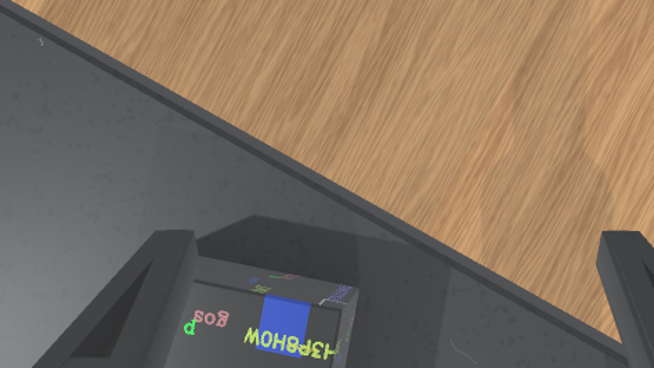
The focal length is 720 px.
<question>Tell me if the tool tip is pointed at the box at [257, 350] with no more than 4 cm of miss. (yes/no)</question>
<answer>No</answer>
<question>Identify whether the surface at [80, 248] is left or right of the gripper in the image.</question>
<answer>Left</answer>
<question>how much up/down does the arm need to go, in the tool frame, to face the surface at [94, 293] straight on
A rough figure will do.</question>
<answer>Down 10 cm</answer>
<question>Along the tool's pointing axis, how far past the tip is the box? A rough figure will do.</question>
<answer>5 cm</answer>
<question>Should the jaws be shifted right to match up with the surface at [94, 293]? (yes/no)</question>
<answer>No</answer>
